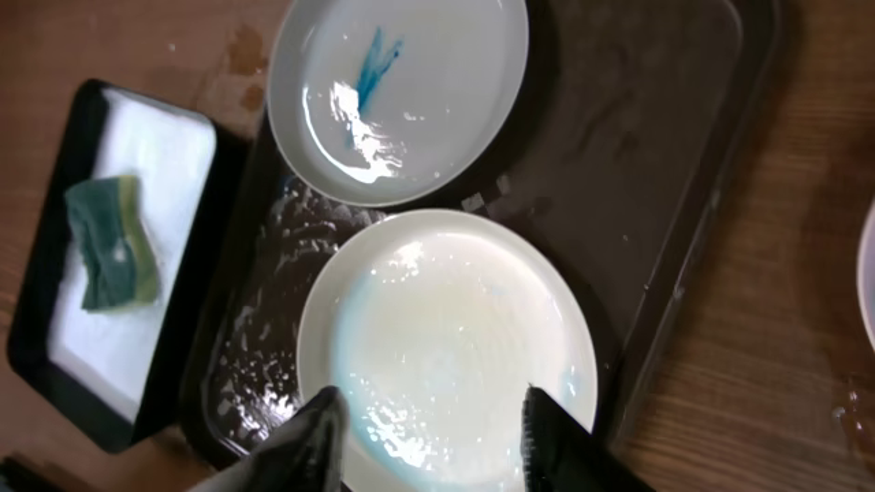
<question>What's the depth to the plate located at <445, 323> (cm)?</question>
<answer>27.5 cm</answer>
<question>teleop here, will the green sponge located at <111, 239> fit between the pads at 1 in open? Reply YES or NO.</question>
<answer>NO</answer>
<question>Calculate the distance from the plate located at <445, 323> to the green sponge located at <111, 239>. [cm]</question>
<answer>29.2 cm</answer>
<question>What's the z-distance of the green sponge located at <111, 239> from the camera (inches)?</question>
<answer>14.3 in</answer>
